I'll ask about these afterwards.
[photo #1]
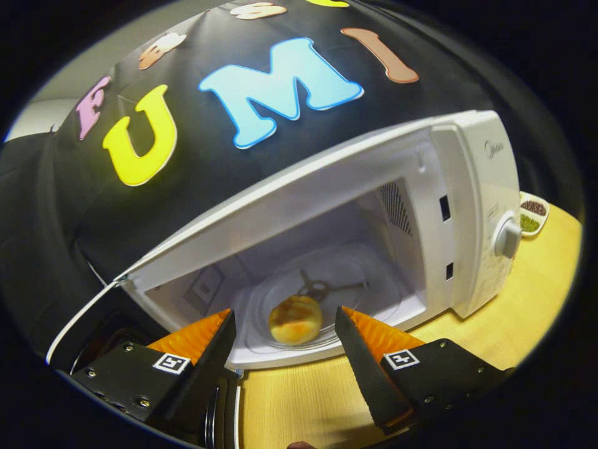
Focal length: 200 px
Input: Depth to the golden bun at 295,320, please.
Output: The camera is 20.1 cm from the golden bun at 295,320.
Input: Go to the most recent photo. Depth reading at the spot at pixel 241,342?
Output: 22.7 cm from the camera.
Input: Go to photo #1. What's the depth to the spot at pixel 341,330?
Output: 12.6 cm from the camera.
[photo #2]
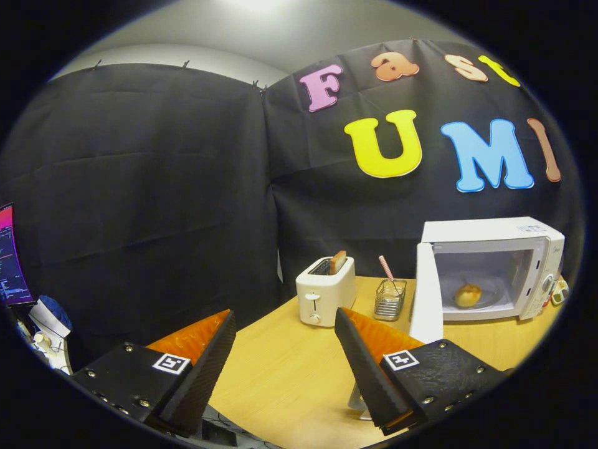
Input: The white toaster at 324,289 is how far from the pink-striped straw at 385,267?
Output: Looks like 22.5 cm.
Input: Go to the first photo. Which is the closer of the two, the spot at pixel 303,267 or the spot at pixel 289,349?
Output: The spot at pixel 289,349 is closest.
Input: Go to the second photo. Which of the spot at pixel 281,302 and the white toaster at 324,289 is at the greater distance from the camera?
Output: The spot at pixel 281,302 is further.
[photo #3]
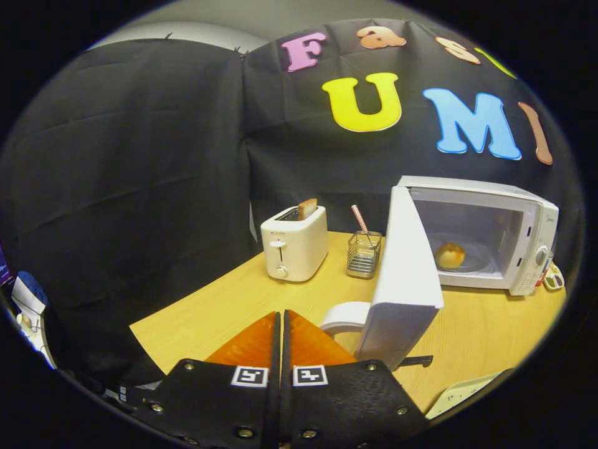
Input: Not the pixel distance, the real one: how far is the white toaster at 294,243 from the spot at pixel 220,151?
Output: I'd say 64.3 cm.
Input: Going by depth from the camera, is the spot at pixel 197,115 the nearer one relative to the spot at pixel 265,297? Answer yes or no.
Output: No
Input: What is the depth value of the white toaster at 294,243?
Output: It's roughly 44.1 cm from the lens.
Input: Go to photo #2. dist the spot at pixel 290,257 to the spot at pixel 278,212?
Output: Around 27.6 cm, point to point.
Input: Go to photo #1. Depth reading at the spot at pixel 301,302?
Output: That's 22.2 cm.
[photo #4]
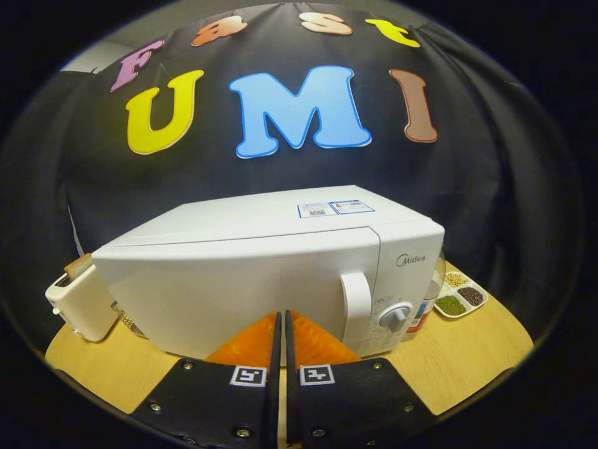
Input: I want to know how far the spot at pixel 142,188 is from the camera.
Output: 50.3 cm.
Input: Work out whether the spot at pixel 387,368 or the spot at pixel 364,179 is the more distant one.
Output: Looks like the spot at pixel 364,179.
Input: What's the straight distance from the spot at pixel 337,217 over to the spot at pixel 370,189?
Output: 37.4 cm or so.
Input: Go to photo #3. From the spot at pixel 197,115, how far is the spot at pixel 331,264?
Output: About 84.2 cm, straight-line.
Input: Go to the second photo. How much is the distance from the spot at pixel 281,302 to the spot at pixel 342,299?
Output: The distance is about 66.5 cm.
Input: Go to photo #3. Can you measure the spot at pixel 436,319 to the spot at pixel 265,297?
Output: Approximately 36.0 cm.
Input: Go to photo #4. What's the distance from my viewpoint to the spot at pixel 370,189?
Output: Estimated at 52.4 cm.
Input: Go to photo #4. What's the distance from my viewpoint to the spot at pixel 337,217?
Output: It's roughly 20.0 cm from the lens.
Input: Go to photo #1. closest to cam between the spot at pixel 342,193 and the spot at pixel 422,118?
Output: The spot at pixel 342,193.
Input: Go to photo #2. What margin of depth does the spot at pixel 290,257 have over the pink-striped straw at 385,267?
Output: Close to 49.1 cm.
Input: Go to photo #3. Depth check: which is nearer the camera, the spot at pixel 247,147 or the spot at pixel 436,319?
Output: The spot at pixel 436,319, I think.
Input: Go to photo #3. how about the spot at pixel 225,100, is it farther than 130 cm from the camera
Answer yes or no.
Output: No
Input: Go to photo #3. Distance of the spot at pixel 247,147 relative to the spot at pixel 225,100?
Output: About 30.9 cm apart.
